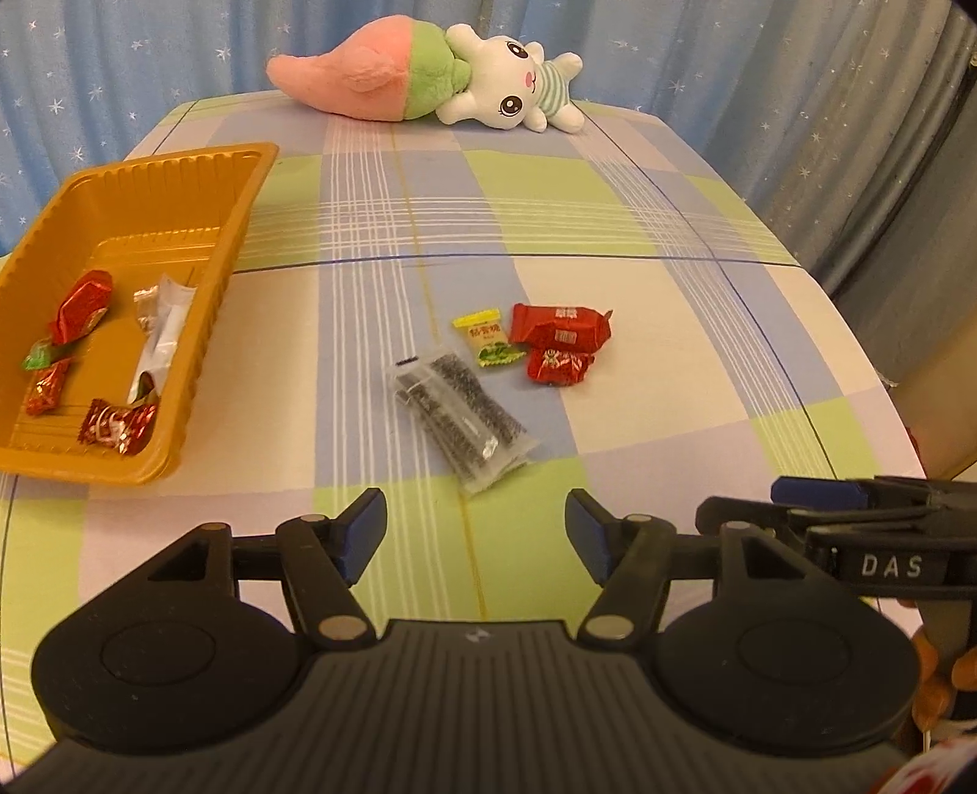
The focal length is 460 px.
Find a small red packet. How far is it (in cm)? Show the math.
Position in the image: (559, 367)
Endpoints: (527, 364), (586, 372)
Size in the image = sqrt((586 - 527)^2 + (372 - 364)^2) = 60 px
Real size ≈ 3.7 cm
Depth = focal length * real size / size in the image = 460 * 3.7 / 60 = 28.4 cm
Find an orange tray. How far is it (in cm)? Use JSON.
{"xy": [202, 182], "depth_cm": 28.9}
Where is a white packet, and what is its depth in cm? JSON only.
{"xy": [162, 333], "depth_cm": 22.9}
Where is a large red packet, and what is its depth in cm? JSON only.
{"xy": [559, 323], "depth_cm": 27.9}
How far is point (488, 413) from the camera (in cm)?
24.2
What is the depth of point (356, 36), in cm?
38.8
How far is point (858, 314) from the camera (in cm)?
97.8
